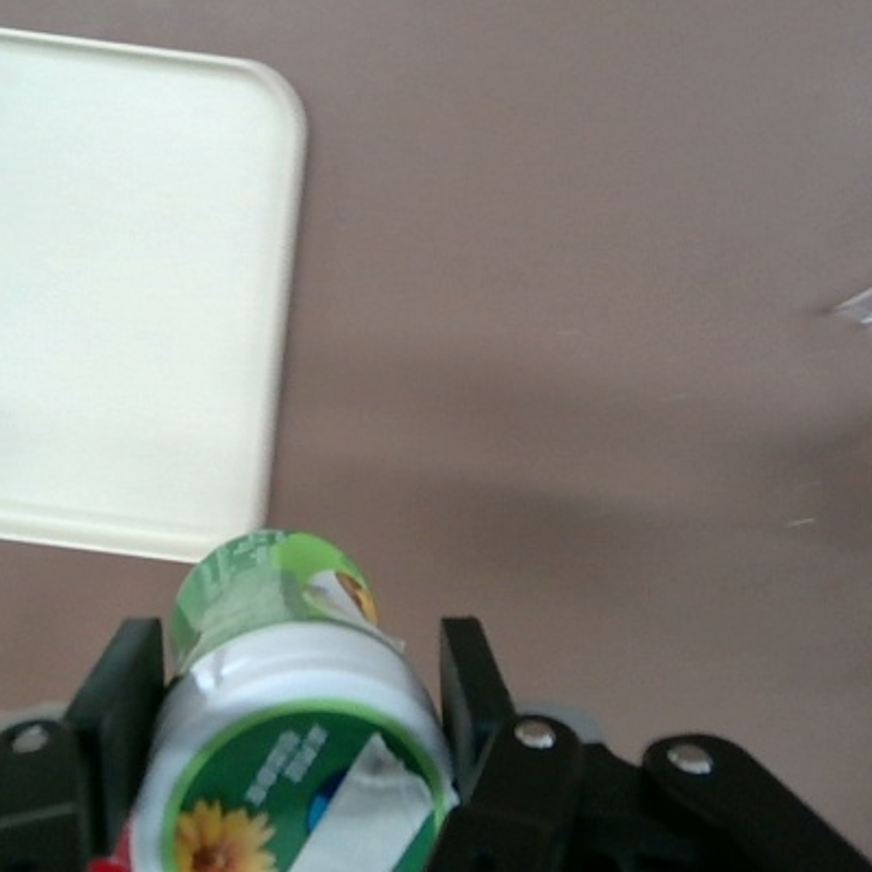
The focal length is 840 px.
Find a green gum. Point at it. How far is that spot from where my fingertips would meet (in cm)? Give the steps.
Where the fingertips would meet: at (304, 647), depth ≈ 15.5 cm
Green gum: at (280, 705), depth ≈ 12.9 cm
Forward = object depth - fingertip depth = 12.9 - 15.5 = -2.6 cm
Right of the fingertips ≈ -0.2 cm
Down from the fingertips ≈ 0.0 cm
Total distance = √(forward² + right² + down²) = √((-2.6)² + (-0.2)² + 0.0²) = 2.6 cm
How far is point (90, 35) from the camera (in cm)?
41.2
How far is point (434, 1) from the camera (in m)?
0.408
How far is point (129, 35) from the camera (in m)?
0.412
